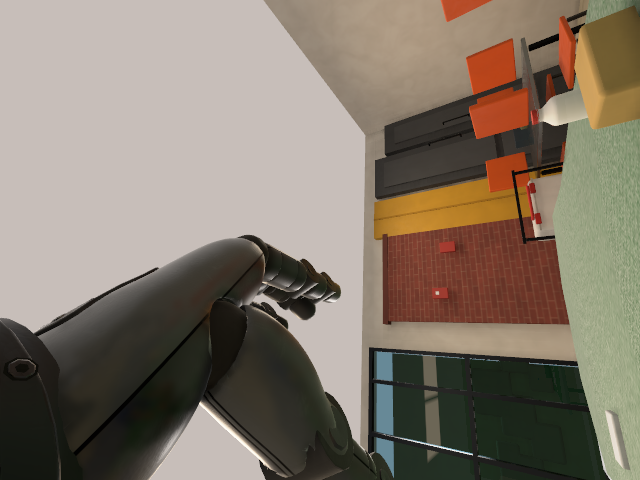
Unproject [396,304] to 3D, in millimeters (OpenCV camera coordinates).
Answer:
(1240, 1046, 4885)

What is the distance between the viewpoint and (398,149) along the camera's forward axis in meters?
5.771

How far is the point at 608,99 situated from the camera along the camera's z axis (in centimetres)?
67.2

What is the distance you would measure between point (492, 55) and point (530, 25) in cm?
192.6

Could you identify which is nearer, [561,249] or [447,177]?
[561,249]

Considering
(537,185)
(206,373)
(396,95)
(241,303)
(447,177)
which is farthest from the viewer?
(396,95)

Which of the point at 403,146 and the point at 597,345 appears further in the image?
the point at 403,146

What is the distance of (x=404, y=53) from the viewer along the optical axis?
15.355 feet

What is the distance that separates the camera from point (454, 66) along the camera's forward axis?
15.874ft

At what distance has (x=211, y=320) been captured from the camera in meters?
0.080

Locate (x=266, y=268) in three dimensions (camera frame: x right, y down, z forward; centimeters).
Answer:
(-2.5, 1.3, 14.1)

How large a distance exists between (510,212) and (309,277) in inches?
198.87

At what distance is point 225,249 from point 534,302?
4.780 m

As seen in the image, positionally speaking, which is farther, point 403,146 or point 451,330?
point 403,146

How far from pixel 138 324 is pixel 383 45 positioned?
216.46 inches

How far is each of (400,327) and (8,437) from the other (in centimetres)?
522.0

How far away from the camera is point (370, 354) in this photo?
16.046 ft

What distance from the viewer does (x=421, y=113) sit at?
18.805ft

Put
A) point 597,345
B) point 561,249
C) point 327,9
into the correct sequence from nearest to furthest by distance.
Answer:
point 597,345
point 561,249
point 327,9

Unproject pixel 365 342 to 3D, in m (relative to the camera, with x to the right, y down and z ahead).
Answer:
(0.775, 1.746, 5.133)

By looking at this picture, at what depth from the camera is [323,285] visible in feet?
0.608

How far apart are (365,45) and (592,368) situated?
475.5cm

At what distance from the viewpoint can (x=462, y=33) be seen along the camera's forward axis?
14.208 ft
